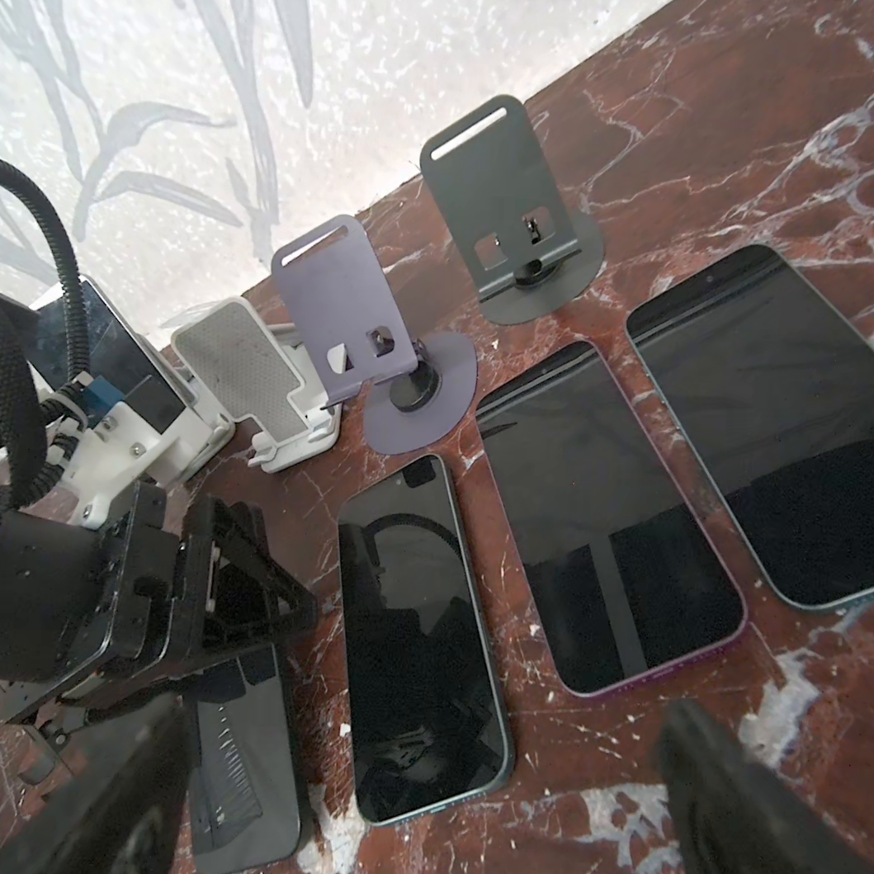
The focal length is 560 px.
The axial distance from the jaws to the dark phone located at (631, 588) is 3.9 inches.
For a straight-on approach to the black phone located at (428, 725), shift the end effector 0.3 inches right and 4.9 inches down.
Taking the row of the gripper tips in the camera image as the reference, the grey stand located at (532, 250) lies above it.
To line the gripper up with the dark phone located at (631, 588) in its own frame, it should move 3.3 inches right and 2.6 inches down.
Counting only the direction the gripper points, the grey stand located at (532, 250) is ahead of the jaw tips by 9.6 inches.
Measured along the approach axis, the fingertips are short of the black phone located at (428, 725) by 3.4 inches.
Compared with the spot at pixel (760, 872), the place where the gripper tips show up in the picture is higher.
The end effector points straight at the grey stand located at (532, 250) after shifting 2.6 inches right and 0.8 inches up.
